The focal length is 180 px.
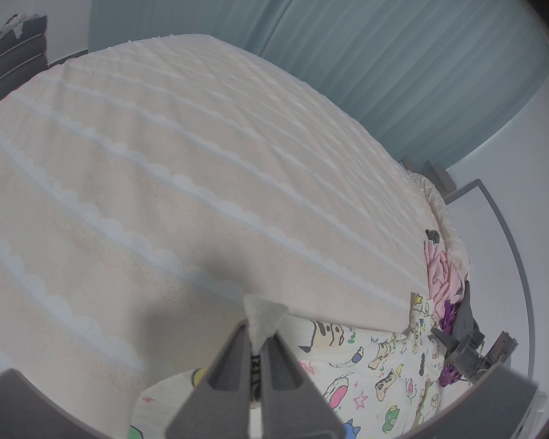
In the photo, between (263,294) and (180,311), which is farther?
(263,294)

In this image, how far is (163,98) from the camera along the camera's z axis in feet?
0.703

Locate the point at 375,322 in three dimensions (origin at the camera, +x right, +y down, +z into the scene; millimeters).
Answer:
(151, 145, 214)

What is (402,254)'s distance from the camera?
0.362 m

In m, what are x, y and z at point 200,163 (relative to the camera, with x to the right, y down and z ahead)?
(-0.084, -0.066, 0.187)

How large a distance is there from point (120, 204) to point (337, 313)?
25.1cm

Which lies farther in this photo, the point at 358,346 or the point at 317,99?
the point at 317,99

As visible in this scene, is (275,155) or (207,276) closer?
(207,276)

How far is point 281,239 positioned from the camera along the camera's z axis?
0.194 meters

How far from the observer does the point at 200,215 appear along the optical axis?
158 mm

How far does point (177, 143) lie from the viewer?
0.185 m

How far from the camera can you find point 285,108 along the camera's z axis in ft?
1.331

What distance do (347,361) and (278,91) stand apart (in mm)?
616

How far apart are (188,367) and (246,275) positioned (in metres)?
0.089

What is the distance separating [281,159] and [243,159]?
71 mm

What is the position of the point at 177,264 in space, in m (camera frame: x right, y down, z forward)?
(-0.077, 0.036, 0.125)

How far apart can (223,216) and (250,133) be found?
0.169m

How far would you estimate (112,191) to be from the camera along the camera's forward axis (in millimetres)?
120

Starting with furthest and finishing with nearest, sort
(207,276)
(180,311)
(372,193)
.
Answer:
(372,193) > (207,276) > (180,311)

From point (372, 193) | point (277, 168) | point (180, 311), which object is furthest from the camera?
point (372, 193)

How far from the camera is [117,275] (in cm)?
9.5

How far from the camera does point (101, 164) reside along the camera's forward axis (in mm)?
123

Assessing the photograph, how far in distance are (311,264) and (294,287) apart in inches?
1.57
